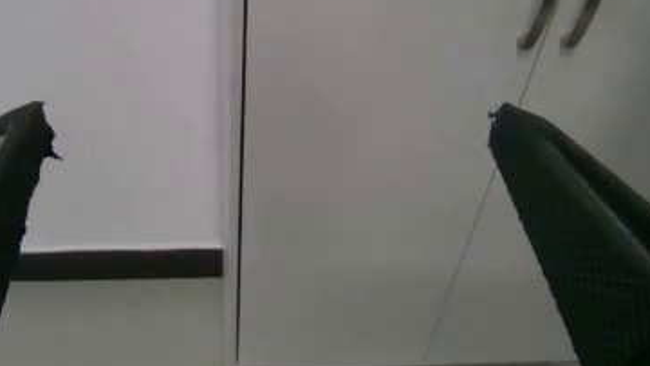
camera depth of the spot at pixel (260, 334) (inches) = 24.5
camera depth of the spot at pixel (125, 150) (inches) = 28.0
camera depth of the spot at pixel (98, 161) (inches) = 28.1
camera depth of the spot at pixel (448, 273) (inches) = 23.8
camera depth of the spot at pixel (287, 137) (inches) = 17.7
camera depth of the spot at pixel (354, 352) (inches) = 26.7
